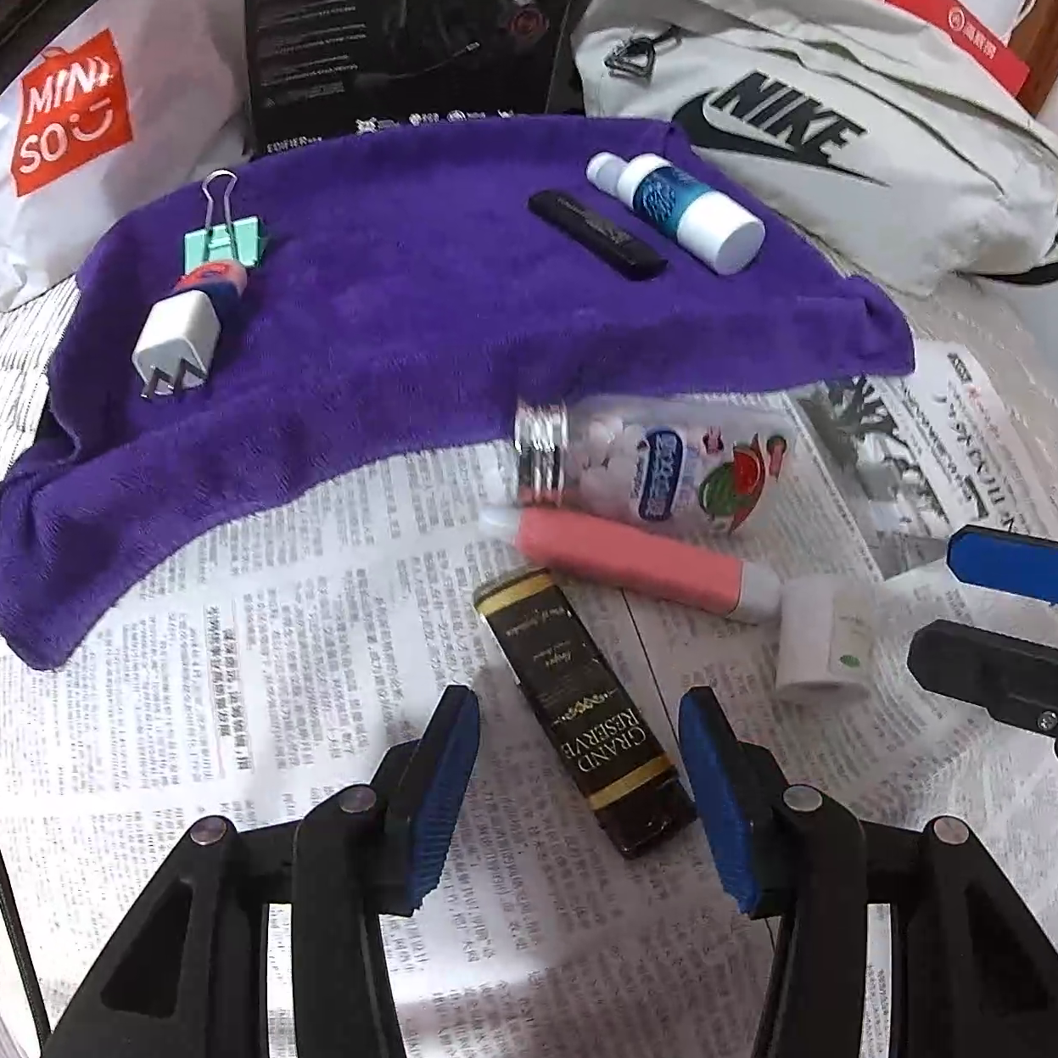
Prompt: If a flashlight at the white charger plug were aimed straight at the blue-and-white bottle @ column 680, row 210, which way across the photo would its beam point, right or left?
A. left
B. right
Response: B

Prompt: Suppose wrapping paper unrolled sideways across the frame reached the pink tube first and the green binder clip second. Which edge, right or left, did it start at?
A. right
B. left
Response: A

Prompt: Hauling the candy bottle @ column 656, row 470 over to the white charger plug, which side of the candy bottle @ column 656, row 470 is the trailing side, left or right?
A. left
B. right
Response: B

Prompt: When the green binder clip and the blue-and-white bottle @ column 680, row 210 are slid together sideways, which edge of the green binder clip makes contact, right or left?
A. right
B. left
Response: A

